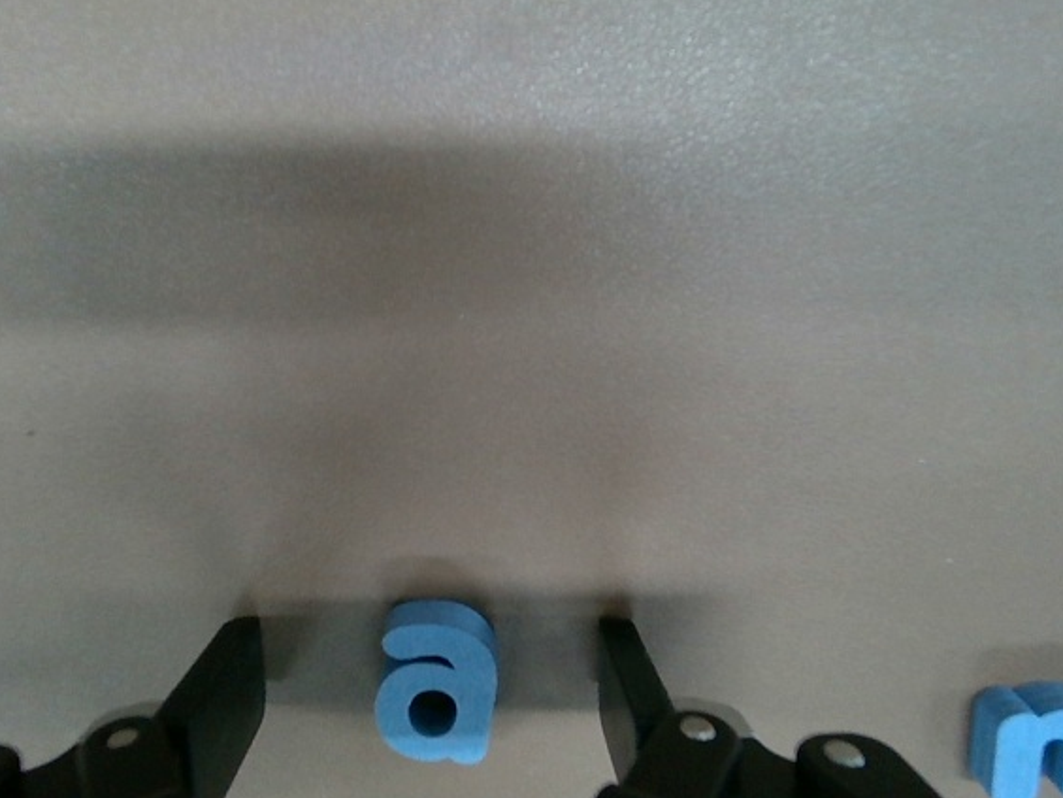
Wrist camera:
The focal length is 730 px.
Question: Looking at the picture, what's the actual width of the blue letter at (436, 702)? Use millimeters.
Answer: Roughly 21 millimeters.

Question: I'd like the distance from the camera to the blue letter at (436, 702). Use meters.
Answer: Roughly 0.151 meters.

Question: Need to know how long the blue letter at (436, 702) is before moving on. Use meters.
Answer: Roughly 0.034 meters.

